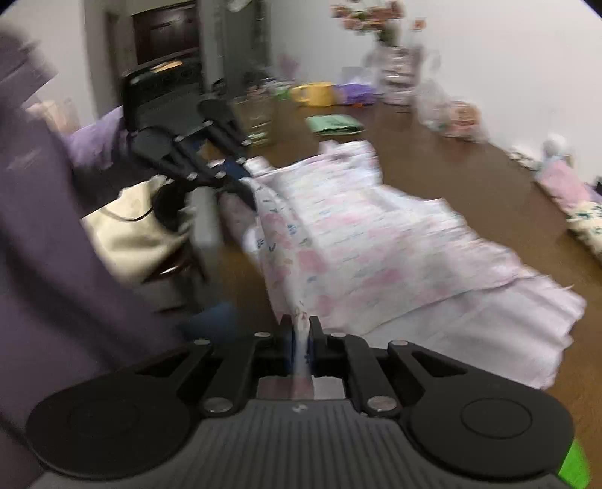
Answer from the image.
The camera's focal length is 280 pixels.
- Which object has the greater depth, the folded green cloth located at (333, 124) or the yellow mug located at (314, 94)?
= yellow mug
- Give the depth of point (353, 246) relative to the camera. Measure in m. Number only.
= 0.310
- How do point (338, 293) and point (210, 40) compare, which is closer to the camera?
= point (338, 293)
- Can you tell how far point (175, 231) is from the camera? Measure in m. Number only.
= 0.789
